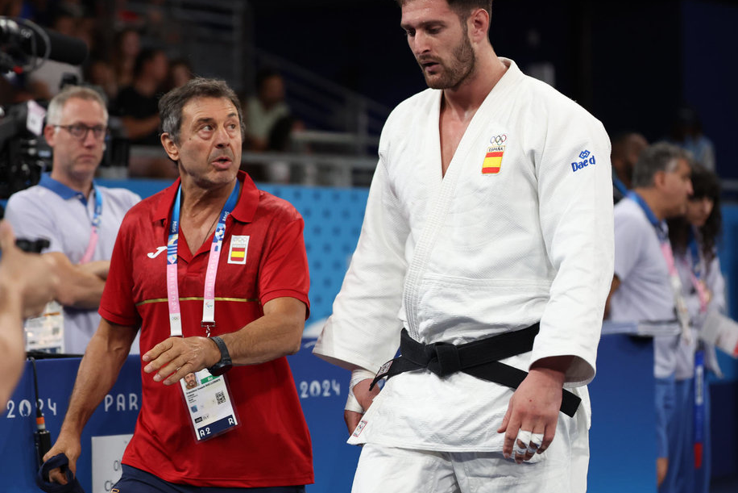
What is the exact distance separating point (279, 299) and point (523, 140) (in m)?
0.87

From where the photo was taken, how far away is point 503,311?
4825mm

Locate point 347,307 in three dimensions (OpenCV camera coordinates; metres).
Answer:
(-0.06, 0.16, 5.48)

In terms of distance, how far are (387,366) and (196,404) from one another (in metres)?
0.51

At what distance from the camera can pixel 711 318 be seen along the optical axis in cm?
1112

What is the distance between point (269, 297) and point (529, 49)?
21.3m

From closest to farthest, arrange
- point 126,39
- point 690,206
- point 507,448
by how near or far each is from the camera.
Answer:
point 507,448
point 690,206
point 126,39

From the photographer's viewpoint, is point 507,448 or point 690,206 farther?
point 690,206

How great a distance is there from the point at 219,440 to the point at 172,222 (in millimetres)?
677

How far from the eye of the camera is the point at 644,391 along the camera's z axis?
824 cm

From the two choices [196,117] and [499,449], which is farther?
[196,117]

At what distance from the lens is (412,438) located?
4.95 meters

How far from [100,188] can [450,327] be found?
364 cm

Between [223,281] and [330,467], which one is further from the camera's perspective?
[330,467]

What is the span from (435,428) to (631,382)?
11.2 feet

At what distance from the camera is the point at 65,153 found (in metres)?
7.88

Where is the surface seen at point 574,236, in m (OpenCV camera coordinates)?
(0.46, -0.02, 4.62)

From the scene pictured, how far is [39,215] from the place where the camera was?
7.67 m

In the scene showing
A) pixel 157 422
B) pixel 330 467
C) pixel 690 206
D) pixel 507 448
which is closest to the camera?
pixel 507 448

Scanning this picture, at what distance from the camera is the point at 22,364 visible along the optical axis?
3213 millimetres

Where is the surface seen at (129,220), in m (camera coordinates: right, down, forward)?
(-0.68, -0.07, 5.82)

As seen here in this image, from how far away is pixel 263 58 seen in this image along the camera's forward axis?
23707 millimetres

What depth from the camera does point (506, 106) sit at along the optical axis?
5052 mm
